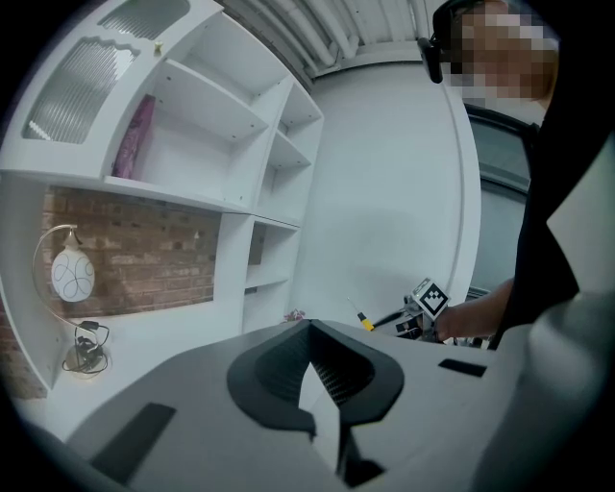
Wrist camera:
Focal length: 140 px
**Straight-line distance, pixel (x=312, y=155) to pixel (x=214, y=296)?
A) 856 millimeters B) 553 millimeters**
A

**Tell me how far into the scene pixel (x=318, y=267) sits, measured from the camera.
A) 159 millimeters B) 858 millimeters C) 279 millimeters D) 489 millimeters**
B

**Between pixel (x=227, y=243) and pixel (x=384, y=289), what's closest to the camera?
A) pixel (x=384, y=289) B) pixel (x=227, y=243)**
B

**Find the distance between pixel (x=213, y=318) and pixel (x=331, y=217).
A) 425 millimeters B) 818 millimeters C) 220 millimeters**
B

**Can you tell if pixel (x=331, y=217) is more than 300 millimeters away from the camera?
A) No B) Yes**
B

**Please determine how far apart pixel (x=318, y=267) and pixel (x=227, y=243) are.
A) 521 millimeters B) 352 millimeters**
A

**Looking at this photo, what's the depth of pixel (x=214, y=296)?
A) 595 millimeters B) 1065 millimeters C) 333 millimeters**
A

